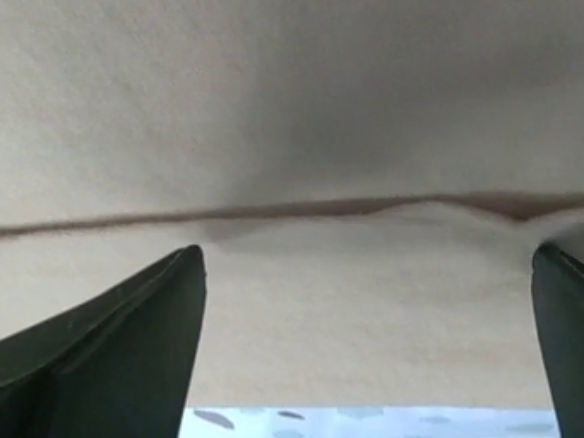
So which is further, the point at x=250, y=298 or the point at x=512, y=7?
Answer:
the point at x=250, y=298
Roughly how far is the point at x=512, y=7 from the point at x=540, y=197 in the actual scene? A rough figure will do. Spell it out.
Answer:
five centimetres
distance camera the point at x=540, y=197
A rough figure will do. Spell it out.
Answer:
thirteen centimetres
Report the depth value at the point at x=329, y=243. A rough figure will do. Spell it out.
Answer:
sixteen centimetres
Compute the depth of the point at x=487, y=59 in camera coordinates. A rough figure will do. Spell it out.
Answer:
eleven centimetres
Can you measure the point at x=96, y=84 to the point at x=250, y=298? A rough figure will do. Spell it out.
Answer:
eight centimetres
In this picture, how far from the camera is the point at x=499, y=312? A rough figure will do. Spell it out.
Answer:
seventeen centimetres
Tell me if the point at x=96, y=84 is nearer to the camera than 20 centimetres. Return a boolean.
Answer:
true
